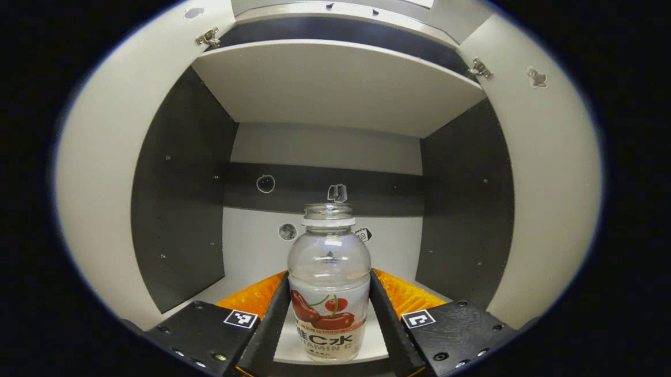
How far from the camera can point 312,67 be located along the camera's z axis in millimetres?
200

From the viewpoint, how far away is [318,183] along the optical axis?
350mm

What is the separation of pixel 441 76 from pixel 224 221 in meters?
0.47

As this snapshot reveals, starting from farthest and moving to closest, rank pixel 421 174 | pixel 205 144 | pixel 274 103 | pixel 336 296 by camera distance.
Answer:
pixel 421 174 → pixel 274 103 → pixel 205 144 → pixel 336 296

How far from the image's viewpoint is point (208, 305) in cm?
6.2

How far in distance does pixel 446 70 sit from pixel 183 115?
1.212 feet

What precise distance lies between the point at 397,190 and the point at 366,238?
0.13 metres

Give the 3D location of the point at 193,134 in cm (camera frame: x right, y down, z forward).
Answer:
(-21.1, -9.2, 20.3)

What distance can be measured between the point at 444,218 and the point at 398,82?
288 millimetres

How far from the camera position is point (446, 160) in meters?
0.32

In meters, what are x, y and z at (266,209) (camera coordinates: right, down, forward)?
(-0.130, 0.044, 0.327)

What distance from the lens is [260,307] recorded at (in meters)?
0.08

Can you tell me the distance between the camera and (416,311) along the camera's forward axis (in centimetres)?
7.3

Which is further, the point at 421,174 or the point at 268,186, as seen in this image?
the point at 421,174

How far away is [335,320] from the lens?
0.09 m

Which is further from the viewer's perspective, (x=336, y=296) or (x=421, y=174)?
(x=421, y=174)

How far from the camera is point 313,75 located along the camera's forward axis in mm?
219

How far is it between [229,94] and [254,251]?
0.34 meters

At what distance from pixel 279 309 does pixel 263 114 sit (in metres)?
0.37

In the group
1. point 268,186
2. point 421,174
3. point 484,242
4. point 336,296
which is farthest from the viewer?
point 421,174

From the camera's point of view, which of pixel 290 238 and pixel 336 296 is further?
pixel 290 238

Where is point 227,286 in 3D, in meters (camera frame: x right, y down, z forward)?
(-0.219, 0.228, 0.276)

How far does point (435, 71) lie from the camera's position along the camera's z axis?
0.18 m
